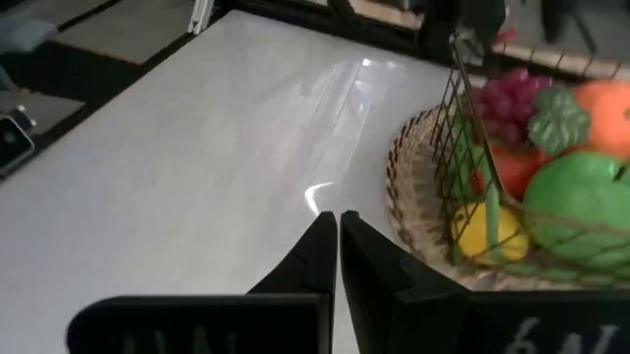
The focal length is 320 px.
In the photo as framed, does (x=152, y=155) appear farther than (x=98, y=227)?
Yes

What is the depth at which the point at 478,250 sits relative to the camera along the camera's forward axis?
26.5 cm

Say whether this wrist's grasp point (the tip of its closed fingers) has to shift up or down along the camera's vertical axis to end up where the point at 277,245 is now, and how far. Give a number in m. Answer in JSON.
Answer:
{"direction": "down", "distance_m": 0.044}

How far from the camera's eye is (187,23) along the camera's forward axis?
52.9cm

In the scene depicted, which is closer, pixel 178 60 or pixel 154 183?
pixel 154 183

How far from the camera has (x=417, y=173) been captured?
1.158 ft

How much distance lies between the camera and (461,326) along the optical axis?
3.6 centimetres

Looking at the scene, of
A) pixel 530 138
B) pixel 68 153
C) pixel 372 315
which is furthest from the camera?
pixel 68 153

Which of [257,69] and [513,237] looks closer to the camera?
[513,237]

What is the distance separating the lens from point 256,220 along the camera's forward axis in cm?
29.6

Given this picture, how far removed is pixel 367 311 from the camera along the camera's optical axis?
0.073 metres

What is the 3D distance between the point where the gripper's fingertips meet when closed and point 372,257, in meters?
0.037

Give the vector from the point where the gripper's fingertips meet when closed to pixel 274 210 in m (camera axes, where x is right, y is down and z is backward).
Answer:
(-0.049, 0.016, -0.197)

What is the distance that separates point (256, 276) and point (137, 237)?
0.109 meters

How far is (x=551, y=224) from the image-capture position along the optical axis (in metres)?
0.231

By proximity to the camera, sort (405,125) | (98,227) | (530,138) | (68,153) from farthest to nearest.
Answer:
(405,125), (68,153), (98,227), (530,138)

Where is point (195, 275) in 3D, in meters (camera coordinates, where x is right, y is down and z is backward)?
(-0.095, 0.081, -0.256)

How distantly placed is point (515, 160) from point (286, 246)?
0.685 feet

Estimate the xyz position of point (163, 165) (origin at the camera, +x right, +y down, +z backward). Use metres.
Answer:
(-0.153, -0.009, -0.326)

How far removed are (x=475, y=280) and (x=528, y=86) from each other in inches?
6.56

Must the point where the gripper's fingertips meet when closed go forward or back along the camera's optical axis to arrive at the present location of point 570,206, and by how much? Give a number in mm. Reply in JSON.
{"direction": "forward", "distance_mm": 110}

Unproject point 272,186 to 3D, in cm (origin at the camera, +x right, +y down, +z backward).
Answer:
(-4.3, 1.2, -32.4)

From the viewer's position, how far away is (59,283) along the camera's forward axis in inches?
9.47

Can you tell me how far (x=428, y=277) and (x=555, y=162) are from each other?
236 millimetres

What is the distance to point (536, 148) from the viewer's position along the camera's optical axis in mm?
263

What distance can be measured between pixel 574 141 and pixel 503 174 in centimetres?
5.5

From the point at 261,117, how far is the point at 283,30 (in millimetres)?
231
